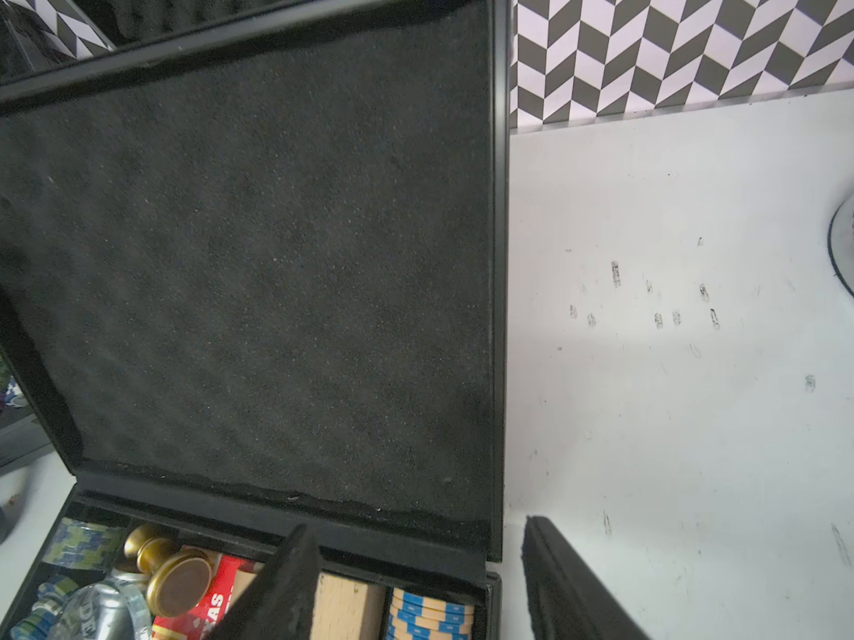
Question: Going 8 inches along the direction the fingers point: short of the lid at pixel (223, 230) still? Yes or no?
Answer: no

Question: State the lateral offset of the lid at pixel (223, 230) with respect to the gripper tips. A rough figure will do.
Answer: 3 inches left

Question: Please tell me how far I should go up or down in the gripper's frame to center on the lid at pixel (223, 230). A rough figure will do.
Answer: 2 inches up

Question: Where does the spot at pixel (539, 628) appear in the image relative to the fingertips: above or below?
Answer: below

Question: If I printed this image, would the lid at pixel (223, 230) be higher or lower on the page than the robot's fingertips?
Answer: higher

